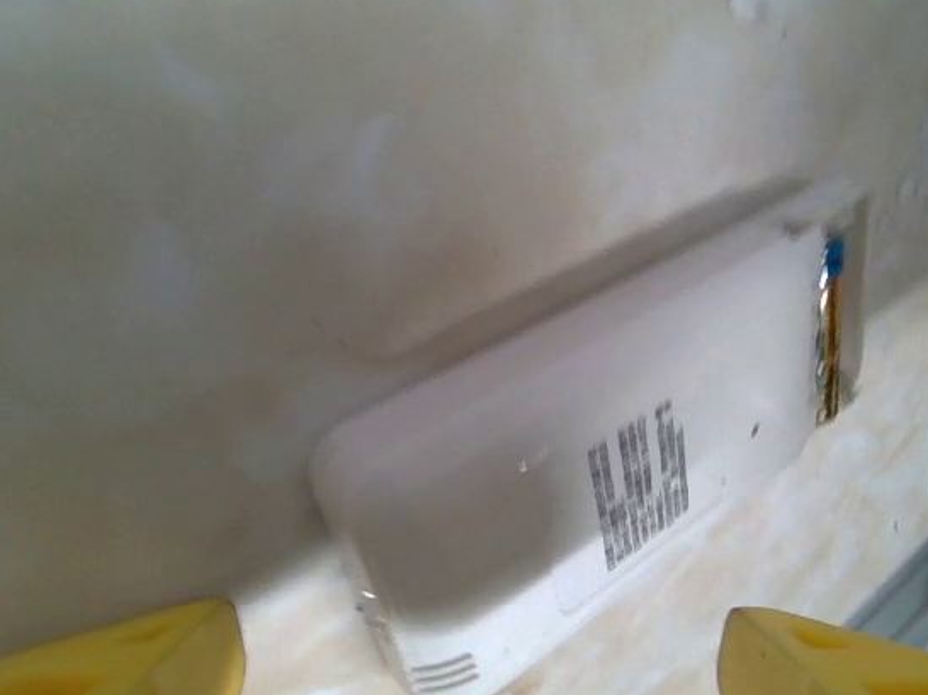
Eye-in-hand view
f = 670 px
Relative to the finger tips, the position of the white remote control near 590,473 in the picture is higher.
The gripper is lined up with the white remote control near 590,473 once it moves 1.7 centimeters to the right and 1.6 centimeters up.
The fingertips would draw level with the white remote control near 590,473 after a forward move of 1.8 centimeters.
